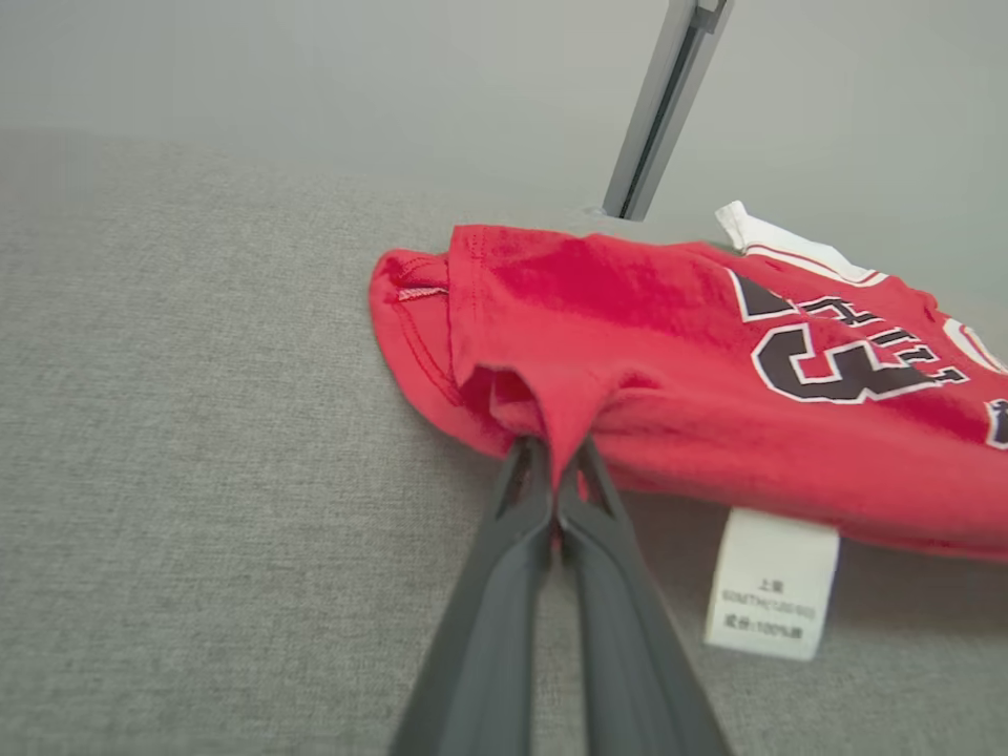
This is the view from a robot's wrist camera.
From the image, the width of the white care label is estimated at 0.028 meters.
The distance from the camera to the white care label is 0.118 meters.
